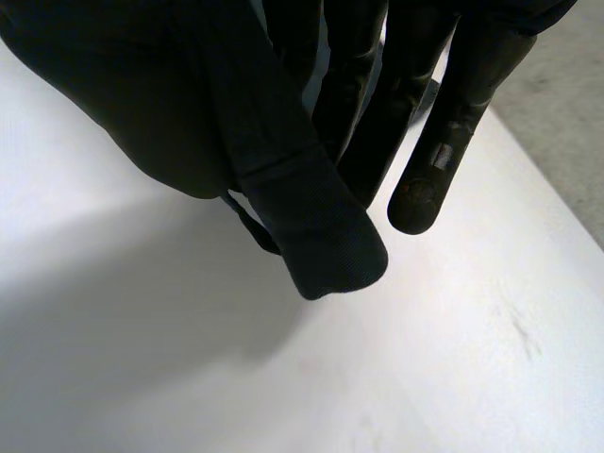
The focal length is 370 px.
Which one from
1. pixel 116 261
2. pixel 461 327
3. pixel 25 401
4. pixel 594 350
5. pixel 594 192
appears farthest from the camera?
pixel 594 192

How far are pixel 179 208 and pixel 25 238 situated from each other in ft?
0.21

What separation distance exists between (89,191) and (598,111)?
0.66m

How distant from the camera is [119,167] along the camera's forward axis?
179 millimetres

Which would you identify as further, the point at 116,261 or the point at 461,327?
the point at 461,327

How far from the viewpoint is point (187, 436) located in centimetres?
14.0

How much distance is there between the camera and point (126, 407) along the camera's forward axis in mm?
134

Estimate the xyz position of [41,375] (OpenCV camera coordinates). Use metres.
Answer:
(-0.088, 0.052, 0.125)

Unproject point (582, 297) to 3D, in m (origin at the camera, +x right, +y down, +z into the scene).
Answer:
(0.326, 0.085, 0.422)

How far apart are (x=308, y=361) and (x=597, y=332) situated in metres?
0.39

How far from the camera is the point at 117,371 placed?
0.453ft

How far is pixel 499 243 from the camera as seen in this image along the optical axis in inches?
14.57

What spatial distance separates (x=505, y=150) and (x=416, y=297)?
0.40 meters

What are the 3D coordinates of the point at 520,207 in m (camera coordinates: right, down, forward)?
(0.274, -0.020, 0.456)

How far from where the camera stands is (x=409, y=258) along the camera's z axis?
0.27 metres

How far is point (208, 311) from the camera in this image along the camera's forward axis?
0.17 metres

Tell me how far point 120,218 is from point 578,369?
397mm

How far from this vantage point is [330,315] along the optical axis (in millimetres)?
207

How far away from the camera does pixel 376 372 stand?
0.673 feet

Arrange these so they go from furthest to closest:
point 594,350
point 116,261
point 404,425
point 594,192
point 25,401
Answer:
point 594,192, point 594,350, point 404,425, point 116,261, point 25,401

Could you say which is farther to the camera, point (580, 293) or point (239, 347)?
point (580, 293)

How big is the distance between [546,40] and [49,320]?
2.275 feet

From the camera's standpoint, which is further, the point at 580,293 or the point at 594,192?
the point at 594,192
